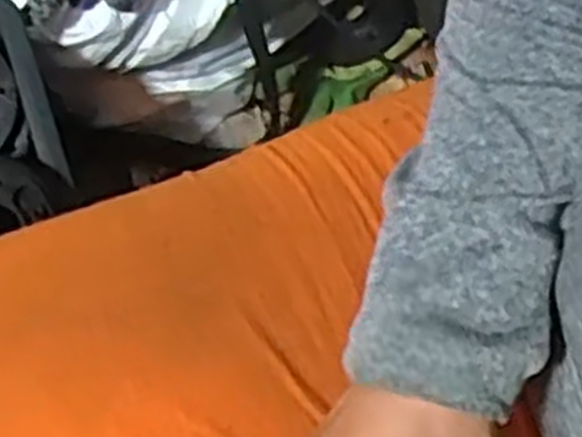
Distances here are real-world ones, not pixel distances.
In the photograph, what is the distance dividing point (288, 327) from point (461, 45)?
13.9 cm

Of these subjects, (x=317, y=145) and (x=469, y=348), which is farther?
(x=317, y=145)

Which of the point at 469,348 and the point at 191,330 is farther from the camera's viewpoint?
the point at 191,330

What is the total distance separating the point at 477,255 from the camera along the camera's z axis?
0.37 meters

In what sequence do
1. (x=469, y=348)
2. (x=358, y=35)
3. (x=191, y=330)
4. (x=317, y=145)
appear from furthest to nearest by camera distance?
(x=358, y=35) → (x=317, y=145) → (x=191, y=330) → (x=469, y=348)

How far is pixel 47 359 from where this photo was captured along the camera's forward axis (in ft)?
1.31

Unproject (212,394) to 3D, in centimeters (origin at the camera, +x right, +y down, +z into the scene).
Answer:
(-3.3, 7.2, 41.9)

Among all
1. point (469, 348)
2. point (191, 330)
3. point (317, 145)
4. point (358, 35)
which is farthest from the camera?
point (358, 35)

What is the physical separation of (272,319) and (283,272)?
0.02 meters

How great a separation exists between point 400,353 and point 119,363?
0.385ft

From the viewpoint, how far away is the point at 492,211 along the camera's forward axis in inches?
14.33

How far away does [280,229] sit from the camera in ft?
1.43

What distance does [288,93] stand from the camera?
34.47 inches

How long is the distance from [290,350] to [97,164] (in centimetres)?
47.9

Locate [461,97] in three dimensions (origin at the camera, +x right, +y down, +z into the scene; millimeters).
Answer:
(64, -46, 378)

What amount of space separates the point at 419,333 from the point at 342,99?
54.3 cm

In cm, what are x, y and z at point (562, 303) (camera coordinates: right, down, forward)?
(10.2, 3.1, 38.6)

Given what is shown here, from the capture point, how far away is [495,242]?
14.48 inches

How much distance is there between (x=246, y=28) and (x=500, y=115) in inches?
16.90

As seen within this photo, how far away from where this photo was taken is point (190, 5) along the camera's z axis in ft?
2.32

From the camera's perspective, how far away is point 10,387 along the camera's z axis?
0.40 metres

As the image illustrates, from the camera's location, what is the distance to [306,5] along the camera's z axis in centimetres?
79.1
